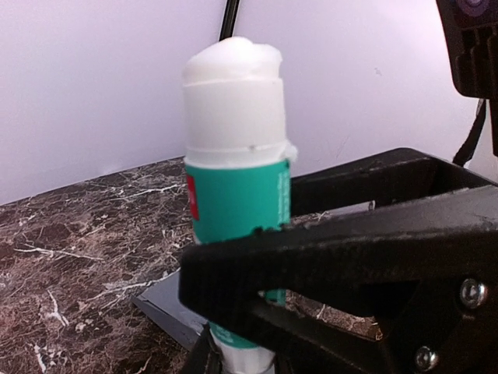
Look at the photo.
The physical width of the white cap at (x=232, y=82) comes out to 20 mm.
